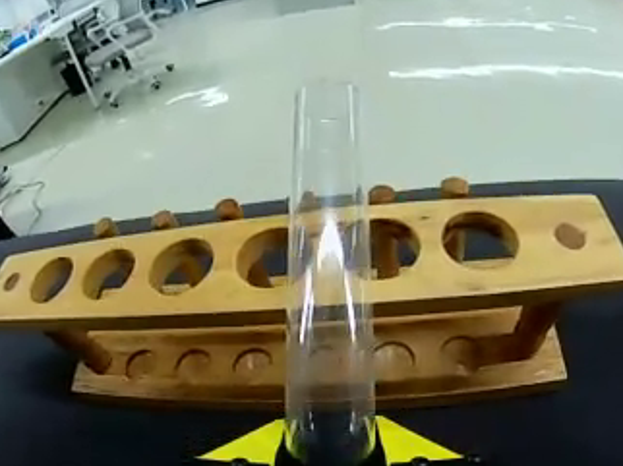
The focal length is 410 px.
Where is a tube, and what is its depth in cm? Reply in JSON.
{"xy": [331, 383], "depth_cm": 9.7}
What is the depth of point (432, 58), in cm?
214.9
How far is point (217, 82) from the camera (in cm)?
228.3
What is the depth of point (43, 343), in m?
0.21
